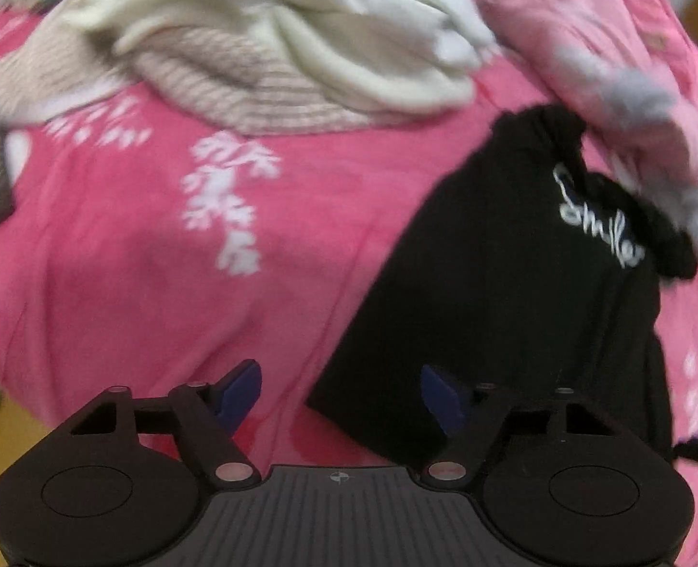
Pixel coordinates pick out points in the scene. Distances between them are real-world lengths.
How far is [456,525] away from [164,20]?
1.219 ft

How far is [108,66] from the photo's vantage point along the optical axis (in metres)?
0.261

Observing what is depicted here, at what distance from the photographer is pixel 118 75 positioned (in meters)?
0.266

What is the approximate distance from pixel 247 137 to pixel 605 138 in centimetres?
54.5

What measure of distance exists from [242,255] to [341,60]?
0.185 m

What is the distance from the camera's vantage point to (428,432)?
0.209 metres

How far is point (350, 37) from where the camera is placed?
24.9 cm

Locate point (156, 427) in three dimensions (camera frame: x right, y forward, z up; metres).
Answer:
(-0.052, 0.083, -0.039)

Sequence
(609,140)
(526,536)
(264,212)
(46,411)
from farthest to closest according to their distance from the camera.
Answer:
(609,140) → (264,212) → (46,411) → (526,536)

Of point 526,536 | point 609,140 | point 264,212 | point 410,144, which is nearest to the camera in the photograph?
point 526,536

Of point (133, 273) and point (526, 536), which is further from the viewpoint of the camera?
point (133, 273)

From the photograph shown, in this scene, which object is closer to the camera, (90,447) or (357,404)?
(90,447)

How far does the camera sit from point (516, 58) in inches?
19.74

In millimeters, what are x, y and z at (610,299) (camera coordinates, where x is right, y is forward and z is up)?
(270, 302, -15)

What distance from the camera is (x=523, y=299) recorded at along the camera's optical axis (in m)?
0.270

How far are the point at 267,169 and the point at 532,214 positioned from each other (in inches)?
9.69

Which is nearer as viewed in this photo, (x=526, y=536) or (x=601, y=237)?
(x=526, y=536)

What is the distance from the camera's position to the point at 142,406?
0.272 ft

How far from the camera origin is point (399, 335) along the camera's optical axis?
0.758 feet

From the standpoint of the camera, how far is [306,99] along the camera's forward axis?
0.899 ft

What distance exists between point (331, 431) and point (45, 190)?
0.293 m

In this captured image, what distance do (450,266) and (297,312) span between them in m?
0.120

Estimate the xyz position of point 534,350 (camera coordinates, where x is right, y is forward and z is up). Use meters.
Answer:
(0.145, 0.254, -0.052)
